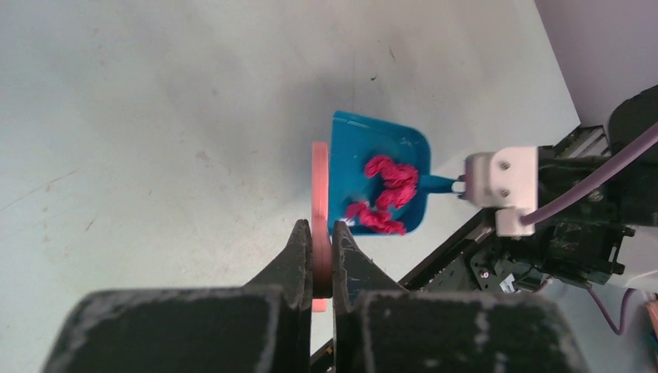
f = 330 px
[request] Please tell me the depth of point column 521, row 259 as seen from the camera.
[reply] I'd say 49.9 centimeters.
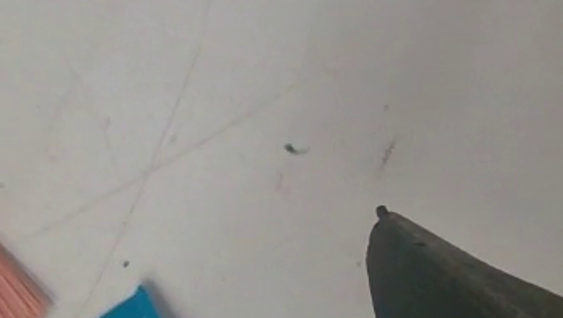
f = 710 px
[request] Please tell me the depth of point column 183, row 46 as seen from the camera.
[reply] I'd say 38.7 centimeters.
